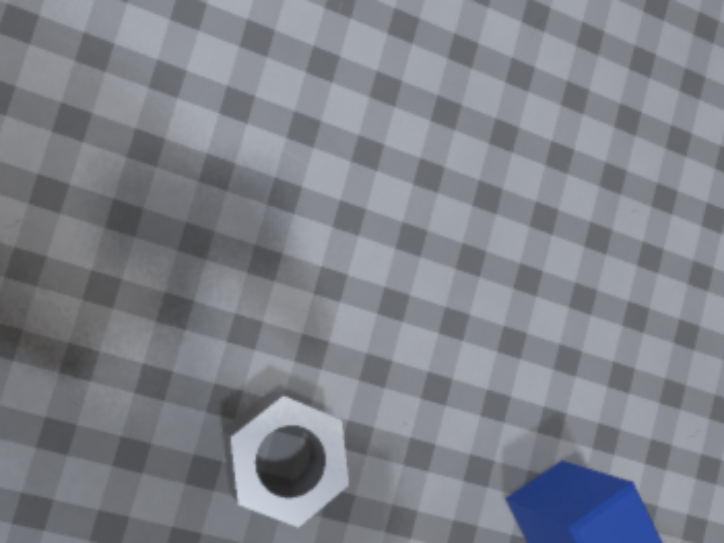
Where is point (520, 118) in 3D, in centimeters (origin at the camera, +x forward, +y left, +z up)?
(25.1, -5.2, 5.0)

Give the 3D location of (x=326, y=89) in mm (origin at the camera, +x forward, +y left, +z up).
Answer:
(229, 11, 56)

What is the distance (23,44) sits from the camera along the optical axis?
0.20 m

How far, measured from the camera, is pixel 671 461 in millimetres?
261

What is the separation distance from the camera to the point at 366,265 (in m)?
0.23

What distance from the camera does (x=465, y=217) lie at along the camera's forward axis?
9.52 inches

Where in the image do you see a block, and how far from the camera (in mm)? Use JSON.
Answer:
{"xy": [586, 527], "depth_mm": 205}

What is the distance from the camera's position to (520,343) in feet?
0.80

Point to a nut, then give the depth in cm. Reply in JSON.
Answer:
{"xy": [314, 475], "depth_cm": 20.8}

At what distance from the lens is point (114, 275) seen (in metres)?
0.20

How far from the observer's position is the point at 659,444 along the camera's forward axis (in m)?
0.26

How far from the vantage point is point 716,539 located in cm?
26.5
